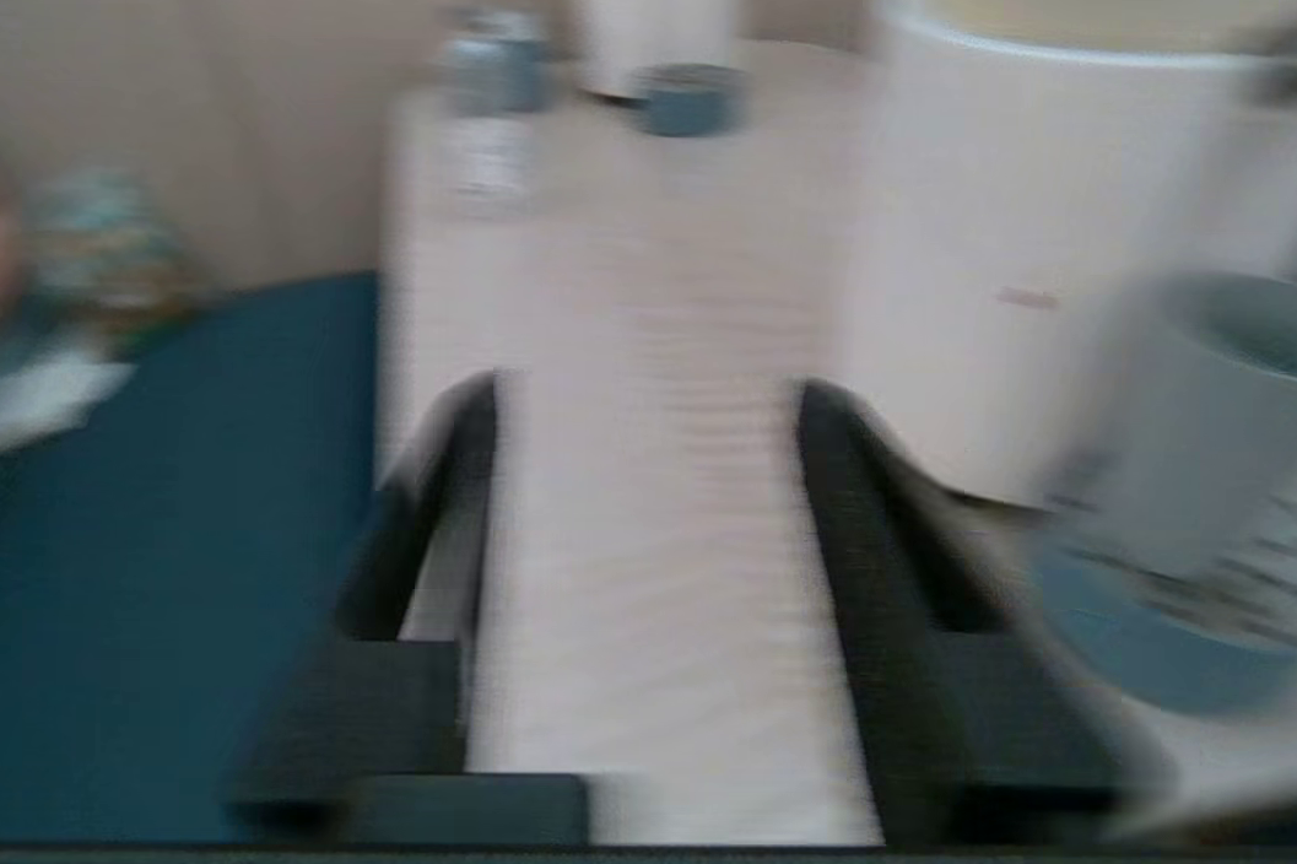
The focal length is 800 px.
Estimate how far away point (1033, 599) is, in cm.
39.1
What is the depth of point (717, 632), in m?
0.402
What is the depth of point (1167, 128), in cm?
31.7
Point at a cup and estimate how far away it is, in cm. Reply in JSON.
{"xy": [1239, 399], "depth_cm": 30.2}
